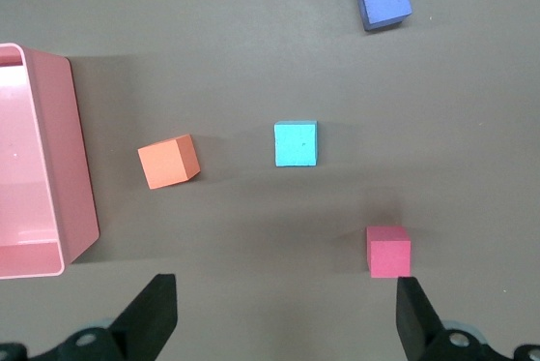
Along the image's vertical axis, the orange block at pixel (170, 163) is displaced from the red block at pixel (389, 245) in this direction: up.
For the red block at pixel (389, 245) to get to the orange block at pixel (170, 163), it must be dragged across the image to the left.
